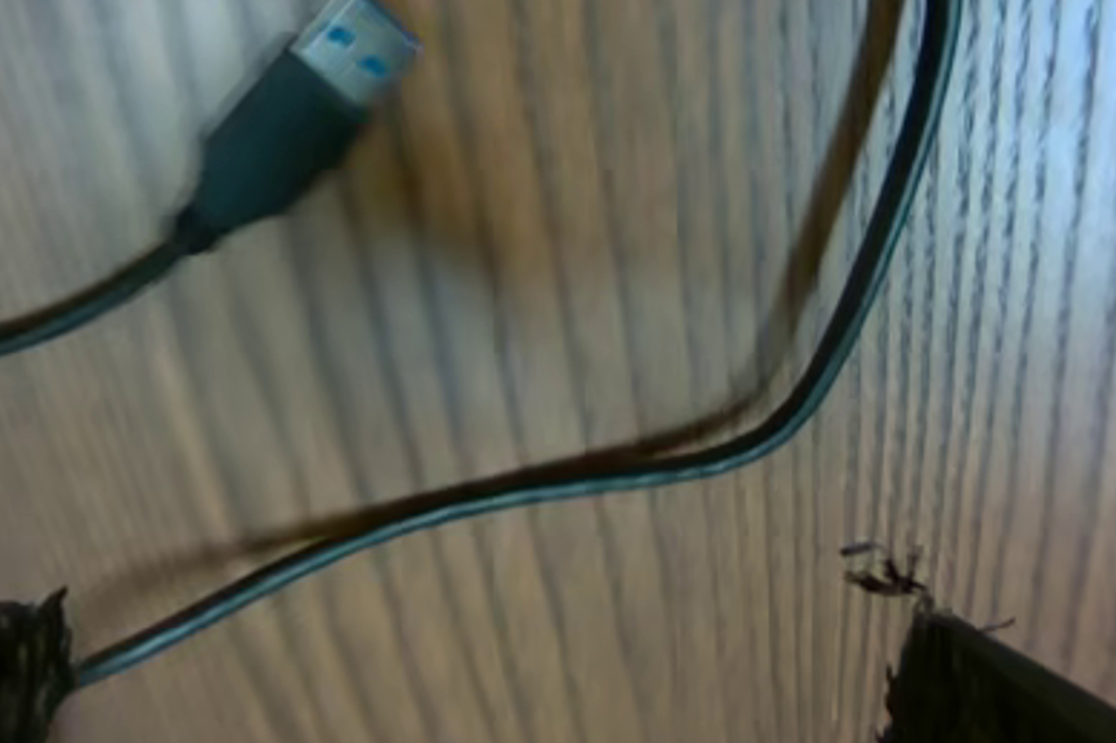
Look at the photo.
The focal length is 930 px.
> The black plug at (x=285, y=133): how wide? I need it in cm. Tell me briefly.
Probably around 1.6cm.
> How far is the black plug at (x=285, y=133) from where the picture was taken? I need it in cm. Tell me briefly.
I'd estimate 13.3cm.
